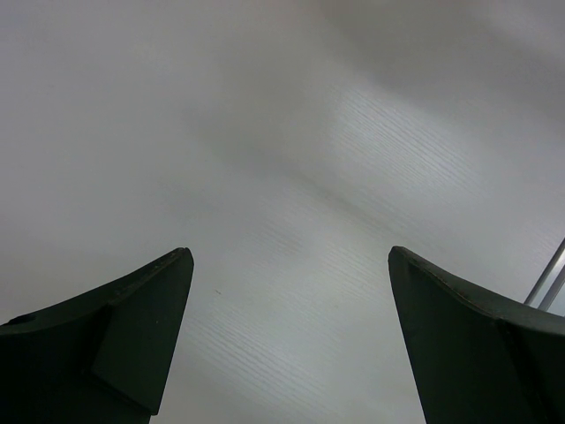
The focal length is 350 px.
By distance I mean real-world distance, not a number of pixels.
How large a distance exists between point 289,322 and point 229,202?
13.2cm

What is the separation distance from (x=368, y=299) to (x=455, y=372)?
262mm

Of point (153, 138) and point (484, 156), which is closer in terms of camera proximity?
point (153, 138)

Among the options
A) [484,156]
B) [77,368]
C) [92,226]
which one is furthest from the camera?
[484,156]

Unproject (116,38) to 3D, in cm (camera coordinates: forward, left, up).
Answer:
(32.0, 16.0, 16.3)

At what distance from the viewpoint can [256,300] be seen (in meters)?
0.34

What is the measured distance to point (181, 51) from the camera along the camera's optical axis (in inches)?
12.76

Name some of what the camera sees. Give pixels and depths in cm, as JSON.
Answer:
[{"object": "thin metal bar", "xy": [549, 269], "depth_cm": 35.7}]

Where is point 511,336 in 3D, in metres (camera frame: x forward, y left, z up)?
(0.066, -0.043, -0.024)

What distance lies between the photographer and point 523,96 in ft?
1.14

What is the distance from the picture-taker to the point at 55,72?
1.042 feet

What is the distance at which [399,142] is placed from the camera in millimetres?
341

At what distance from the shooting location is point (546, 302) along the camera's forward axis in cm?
35.8

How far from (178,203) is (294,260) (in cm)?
12.4

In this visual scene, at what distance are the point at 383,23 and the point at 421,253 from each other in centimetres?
23.0

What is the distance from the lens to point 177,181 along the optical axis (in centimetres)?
32.8

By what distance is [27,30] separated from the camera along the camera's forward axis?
315 millimetres

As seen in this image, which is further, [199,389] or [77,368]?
[199,389]
